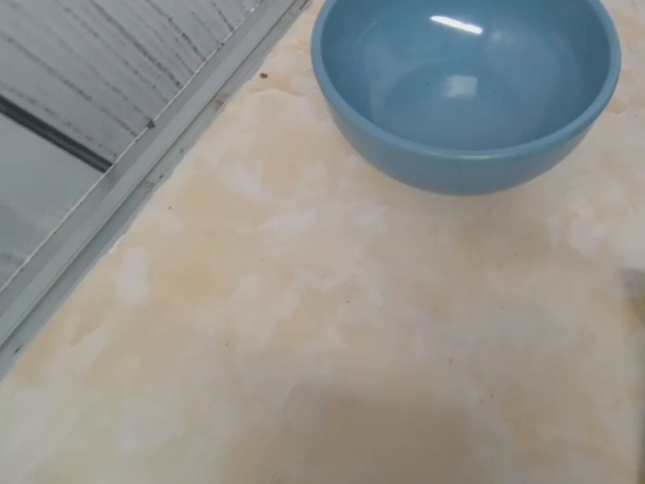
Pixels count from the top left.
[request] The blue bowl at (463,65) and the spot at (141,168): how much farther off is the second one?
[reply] 5.9 cm
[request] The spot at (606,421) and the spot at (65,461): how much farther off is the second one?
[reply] 2.3 cm
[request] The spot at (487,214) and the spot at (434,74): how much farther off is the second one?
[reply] 3.3 cm
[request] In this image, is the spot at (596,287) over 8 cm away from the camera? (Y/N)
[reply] Y
